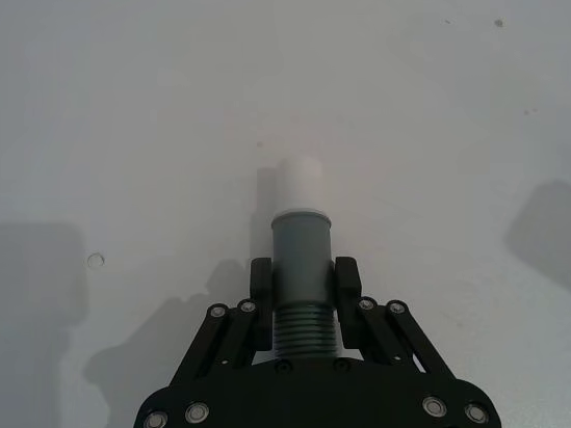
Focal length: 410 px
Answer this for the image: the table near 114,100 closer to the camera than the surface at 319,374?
No.

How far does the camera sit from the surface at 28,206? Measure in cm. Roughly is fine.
19

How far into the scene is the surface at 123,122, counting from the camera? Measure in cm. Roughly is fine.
20

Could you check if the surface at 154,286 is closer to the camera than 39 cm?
Yes.

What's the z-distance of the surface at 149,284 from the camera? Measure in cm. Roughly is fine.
18

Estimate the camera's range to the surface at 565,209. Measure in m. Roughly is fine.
0.20

